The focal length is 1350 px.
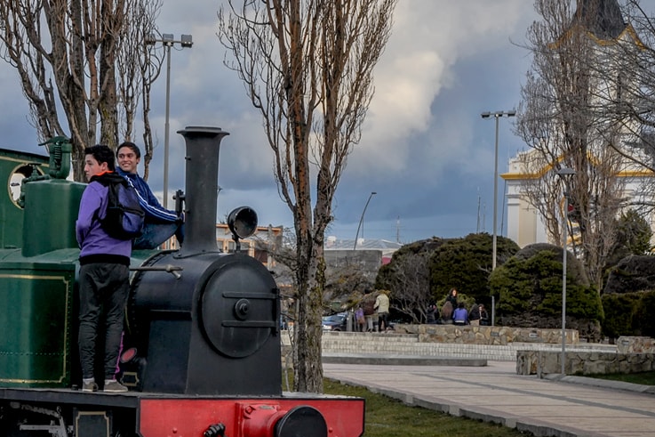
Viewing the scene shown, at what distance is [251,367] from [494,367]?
27.8m

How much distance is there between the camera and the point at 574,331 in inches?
1648

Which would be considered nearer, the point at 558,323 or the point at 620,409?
the point at 620,409

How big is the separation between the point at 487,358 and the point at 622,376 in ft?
30.2

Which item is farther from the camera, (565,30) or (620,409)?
(565,30)

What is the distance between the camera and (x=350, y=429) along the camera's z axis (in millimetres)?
9804

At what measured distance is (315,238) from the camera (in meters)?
17.6

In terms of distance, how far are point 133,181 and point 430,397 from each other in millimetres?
14042

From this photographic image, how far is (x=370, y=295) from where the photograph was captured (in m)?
58.5

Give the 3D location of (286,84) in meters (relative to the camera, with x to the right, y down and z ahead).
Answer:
(-0.53, -1.73, 17.45)

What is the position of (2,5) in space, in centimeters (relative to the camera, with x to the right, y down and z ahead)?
(-420, -275, 1730)

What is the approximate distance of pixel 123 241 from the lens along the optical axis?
9532mm

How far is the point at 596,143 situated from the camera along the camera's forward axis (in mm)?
48374

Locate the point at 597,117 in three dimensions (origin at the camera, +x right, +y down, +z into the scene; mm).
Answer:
(4335, -1615, 22080)

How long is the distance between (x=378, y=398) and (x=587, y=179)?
27.4m

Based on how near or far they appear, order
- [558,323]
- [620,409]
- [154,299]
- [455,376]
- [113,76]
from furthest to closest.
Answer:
1. [558,323]
2. [455,376]
3. [620,409]
4. [113,76]
5. [154,299]

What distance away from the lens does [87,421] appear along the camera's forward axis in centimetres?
938

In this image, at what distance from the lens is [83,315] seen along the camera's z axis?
948 centimetres

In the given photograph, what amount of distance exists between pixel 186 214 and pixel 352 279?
4803 centimetres

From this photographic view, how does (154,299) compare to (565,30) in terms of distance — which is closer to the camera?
(154,299)

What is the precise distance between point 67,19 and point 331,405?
9.14 meters

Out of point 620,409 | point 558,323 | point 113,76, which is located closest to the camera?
point 113,76

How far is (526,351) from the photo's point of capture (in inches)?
1277
